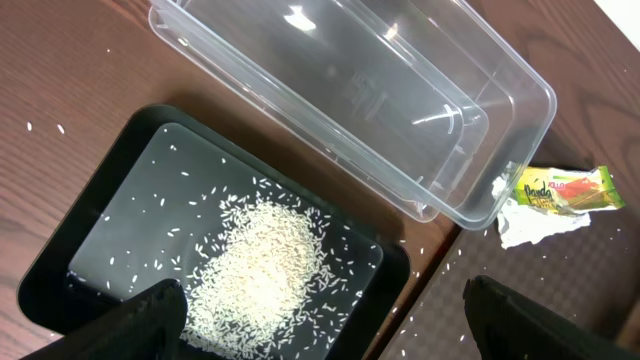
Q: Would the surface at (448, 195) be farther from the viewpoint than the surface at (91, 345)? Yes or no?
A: yes
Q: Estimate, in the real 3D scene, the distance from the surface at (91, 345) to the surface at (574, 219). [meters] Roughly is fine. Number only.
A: 0.45
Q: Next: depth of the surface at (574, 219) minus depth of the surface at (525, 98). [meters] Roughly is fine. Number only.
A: 0.10
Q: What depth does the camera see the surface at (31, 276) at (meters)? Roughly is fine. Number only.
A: 0.24
